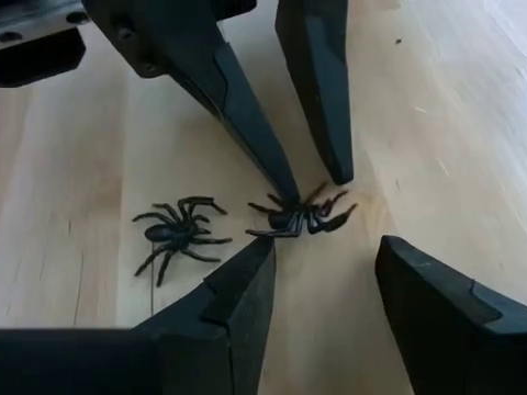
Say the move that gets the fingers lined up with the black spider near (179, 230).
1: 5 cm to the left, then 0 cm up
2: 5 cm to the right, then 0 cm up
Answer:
1
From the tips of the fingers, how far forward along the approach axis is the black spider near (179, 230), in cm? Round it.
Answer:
1 cm
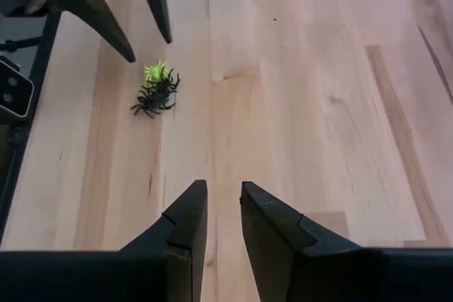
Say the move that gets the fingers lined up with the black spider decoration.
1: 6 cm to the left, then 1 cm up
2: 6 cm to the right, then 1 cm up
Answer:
1
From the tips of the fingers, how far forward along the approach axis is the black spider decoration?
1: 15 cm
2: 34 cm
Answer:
1
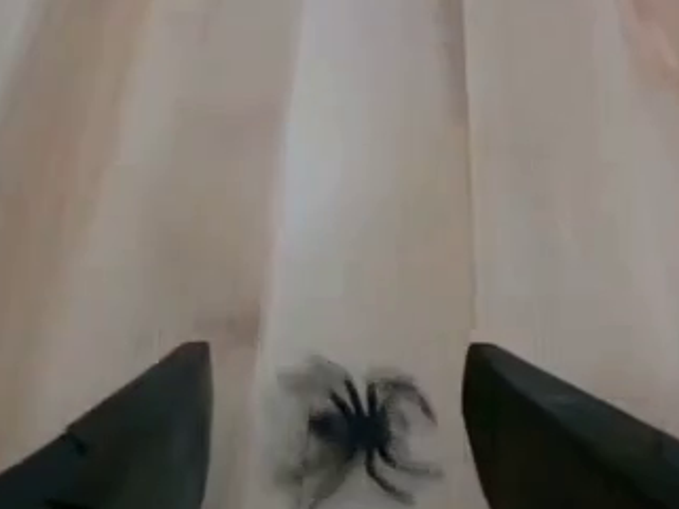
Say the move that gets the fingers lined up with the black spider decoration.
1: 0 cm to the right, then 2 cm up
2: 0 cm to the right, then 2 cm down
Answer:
2
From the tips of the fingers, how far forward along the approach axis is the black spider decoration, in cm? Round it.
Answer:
2 cm
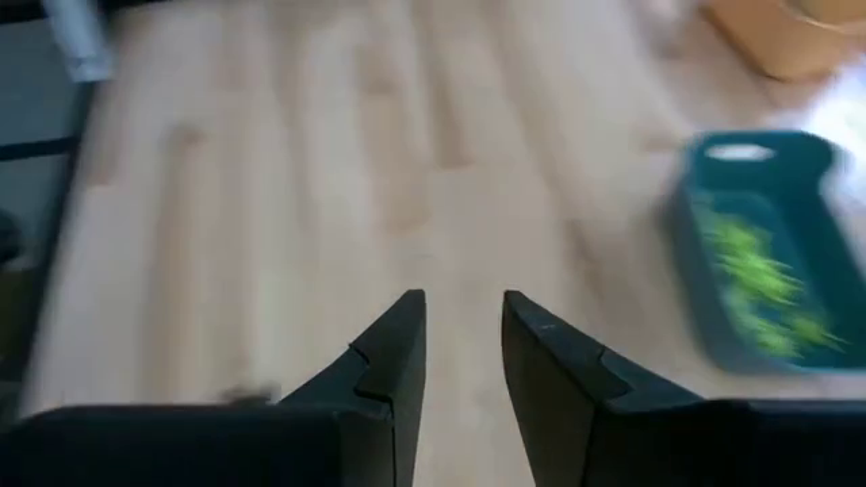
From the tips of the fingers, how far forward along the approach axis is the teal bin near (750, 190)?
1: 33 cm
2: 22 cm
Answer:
2
